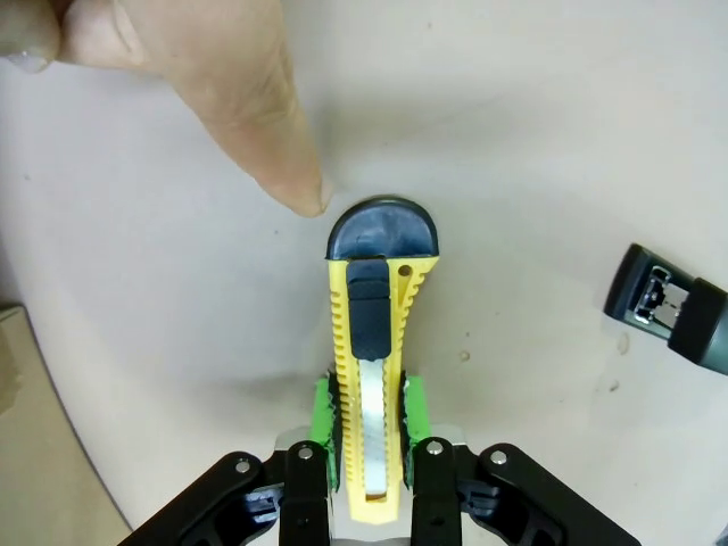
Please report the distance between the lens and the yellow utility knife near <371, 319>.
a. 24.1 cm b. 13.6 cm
b
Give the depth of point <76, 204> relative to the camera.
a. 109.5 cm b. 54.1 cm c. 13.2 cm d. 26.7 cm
c
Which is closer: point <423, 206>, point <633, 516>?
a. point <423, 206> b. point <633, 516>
a
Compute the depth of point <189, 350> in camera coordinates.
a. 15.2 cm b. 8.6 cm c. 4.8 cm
a
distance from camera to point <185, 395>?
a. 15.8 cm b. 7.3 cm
a
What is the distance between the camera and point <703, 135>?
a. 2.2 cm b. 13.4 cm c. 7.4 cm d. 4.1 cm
b
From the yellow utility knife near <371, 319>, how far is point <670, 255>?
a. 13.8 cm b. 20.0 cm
a
